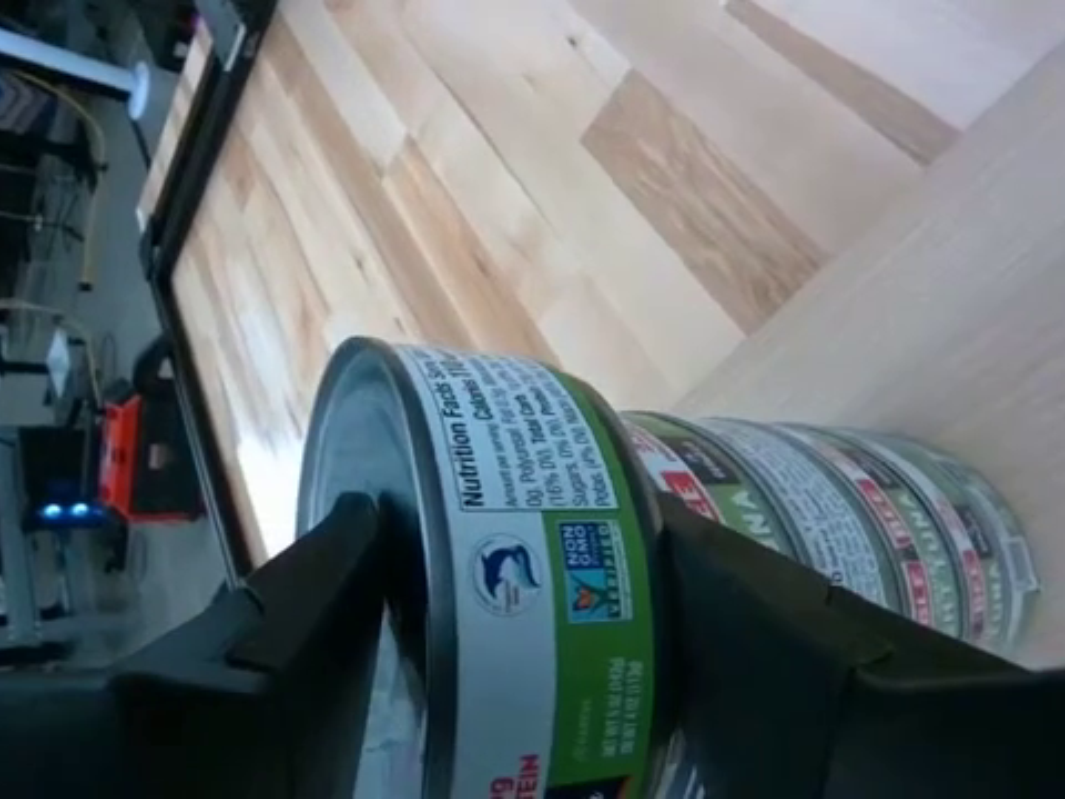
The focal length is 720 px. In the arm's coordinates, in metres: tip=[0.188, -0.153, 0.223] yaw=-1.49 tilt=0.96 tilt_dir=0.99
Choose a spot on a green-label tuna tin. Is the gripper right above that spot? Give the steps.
Green-label tuna tin: pixel (471, 436)
Where the gripper would land: (944, 533)
Gap right in the image ≈ 0.010 m (measured parallel to the ground, though from here the point appears left of the landing spot)
Gap up in the image ≈ 0.012 m
Image right, in the arm's axes = (cos(yaw), sin(yaw)) = (cos(-1.49), sin(-1.49)) = (0.081, -0.997)
Image up, in the arm's axes = (-sin(yaw), cos(yaw)) = (0.997, 0.081)
Move = gap right * image right + gap up * image up = 0.010 * (0.081, -0.997) + 0.012 * (0.997, 0.081) = (0.013, -0.009) m
Goal = tip + move = (0.188, -0.153) + (0.013, -0.009) = (0.201, -0.162) m
Distance to move = sqrt(0.013^2 + (-0.009)^2) = 0.016 m
Lined up (within 0.02 m)? 0.016 < 0.02, so yes
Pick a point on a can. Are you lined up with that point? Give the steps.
Can: pixel (910, 533)
Where the gripper would land: (944, 533)
Gap right in the image ≈ 0.024 m (measured parallel to the ground, though from here the point appears left of the landing spot)
Gap up in the image ≈ -0.001 m
Image right, in the arm's axes = (cos(yaw), sin(yaw)) = (cos(-1.49), sin(-1.49)) = (0.081, -0.997)
Image up, in the arm's axes = (-sin(yaw), cos(yaw)) = (0.997, 0.081)
Move = gap right * image right + gap up * image up = 0.024 * (0.081, -0.997) + (-0.001) * (0.997, 0.081) = (0.001, -0.024) m
Goal = tip + move = (0.188, -0.153) + (0.001, -0.024) = (0.189, -0.177) m
Distance to move = sqrt(0.001^2 + (-0.024)^2) = 0.024 m
Lined up (within 0.02 m)? 0.024 >= 0.02, so no
